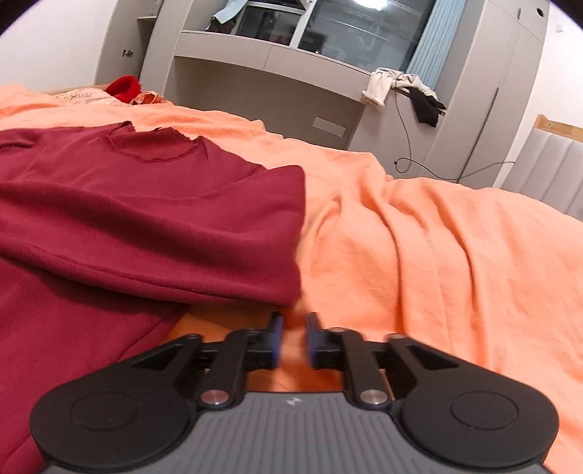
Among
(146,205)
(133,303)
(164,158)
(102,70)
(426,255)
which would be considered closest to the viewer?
(133,303)

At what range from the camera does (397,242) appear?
0.24 metres

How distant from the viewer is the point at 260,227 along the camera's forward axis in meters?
0.19

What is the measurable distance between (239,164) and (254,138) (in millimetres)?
230

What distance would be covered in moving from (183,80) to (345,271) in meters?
2.23

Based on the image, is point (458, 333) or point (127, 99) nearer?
point (458, 333)

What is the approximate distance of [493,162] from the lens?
140.6cm

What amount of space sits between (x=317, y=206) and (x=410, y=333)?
15.7 cm

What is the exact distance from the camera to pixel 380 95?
132.5 centimetres

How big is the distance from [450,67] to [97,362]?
2.26 metres

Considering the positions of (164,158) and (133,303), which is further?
(164,158)

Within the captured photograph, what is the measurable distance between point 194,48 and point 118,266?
199.7cm

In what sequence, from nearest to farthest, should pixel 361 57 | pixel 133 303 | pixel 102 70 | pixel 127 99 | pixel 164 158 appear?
pixel 133 303 < pixel 164 158 < pixel 127 99 < pixel 102 70 < pixel 361 57

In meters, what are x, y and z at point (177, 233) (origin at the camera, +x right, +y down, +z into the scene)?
(-0.073, -0.013, 0.157)

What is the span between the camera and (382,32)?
1.75 m

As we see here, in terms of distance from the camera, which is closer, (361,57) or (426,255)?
(426,255)

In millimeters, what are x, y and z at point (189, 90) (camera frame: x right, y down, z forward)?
(-889, -1386, 1853)

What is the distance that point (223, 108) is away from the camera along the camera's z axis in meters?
2.09

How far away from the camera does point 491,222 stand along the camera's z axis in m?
0.29

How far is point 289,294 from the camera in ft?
0.54

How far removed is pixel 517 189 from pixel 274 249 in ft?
4.37

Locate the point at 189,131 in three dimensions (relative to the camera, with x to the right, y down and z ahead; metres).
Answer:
(-0.197, -0.230, 0.441)

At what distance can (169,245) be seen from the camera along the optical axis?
0.16m
